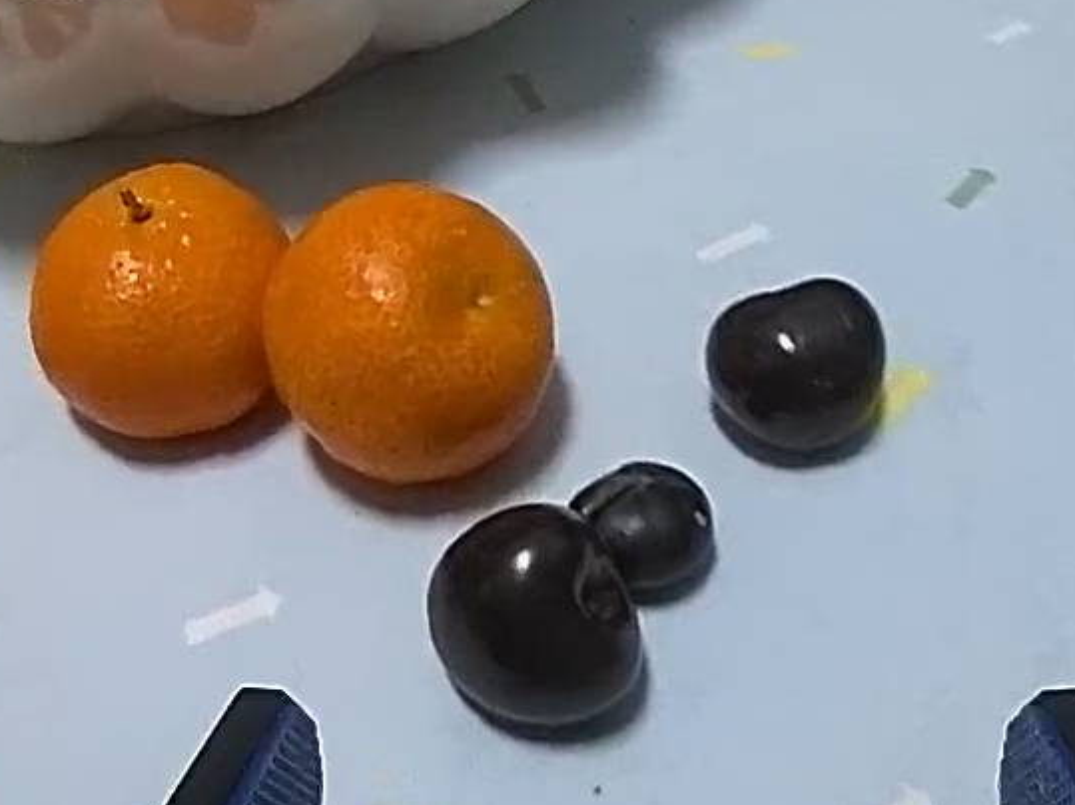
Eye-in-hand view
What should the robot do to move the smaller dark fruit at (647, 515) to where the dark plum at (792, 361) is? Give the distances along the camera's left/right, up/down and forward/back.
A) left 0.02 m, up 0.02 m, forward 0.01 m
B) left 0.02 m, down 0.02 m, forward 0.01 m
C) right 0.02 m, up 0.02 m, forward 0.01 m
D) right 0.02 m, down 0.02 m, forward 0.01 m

C

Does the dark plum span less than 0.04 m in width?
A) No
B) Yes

B

